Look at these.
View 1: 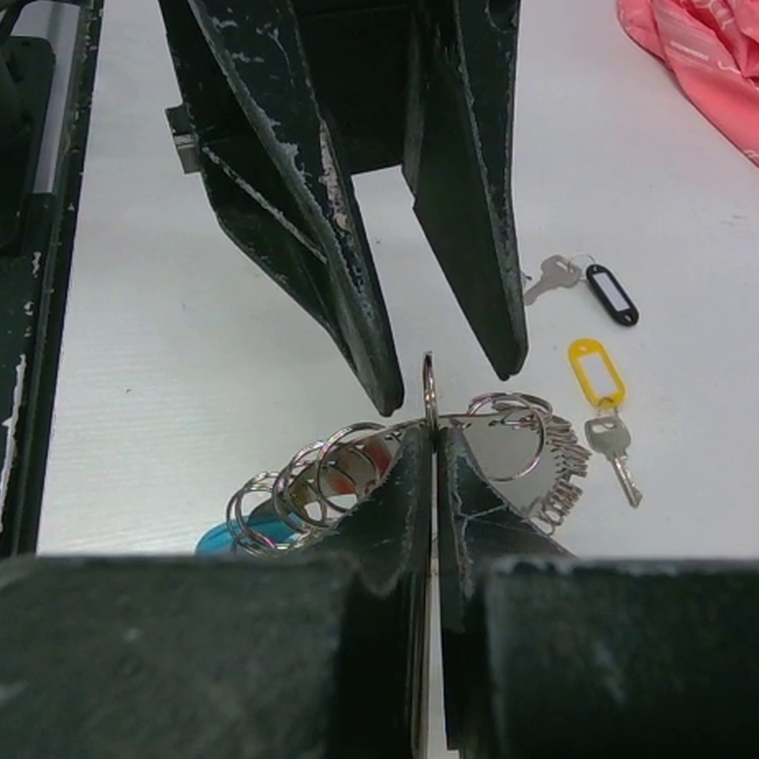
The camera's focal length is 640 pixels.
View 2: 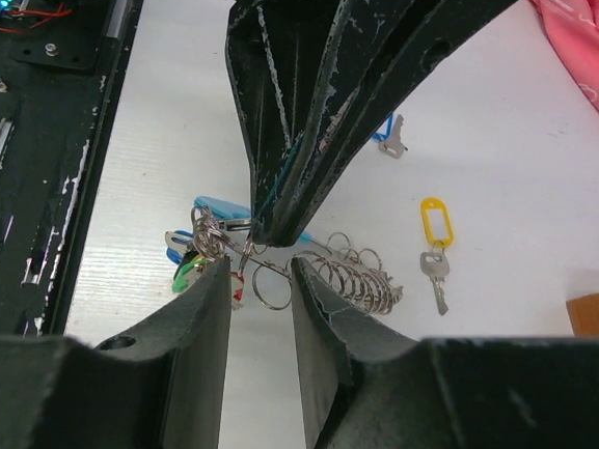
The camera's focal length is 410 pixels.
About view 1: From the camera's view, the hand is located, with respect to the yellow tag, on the left.
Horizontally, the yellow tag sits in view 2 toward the right.
